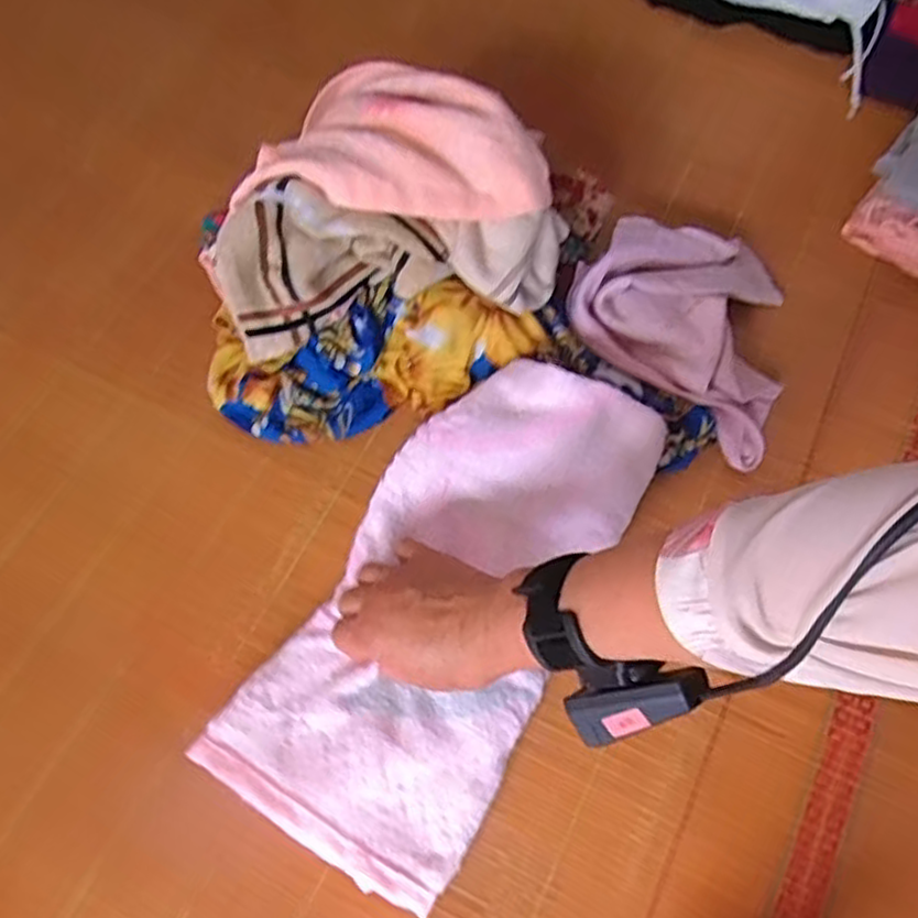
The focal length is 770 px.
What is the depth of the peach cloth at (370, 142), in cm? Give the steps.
Edge pixels: (240, 183), (551, 203)
Real size ~ 22.4 cm
Size in the image = sqrt((551 - 240)**2 + (203 - 183)**2) = 312 px
Distance from the camera = focal length * real size / size in the image = 770 * 22.4 / 312 = 55.3 cm
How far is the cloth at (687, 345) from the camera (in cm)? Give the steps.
Edge pixels: (571, 286), (764, 449)
Real size ~ 20.1 cm
Size in the image = sqrt((764 - 571)**2 + (449 - 286)**2) = 253 px
Distance from the camera = focal length * real size / size in the image = 770 * 20.1 / 253 = 61.2 cm
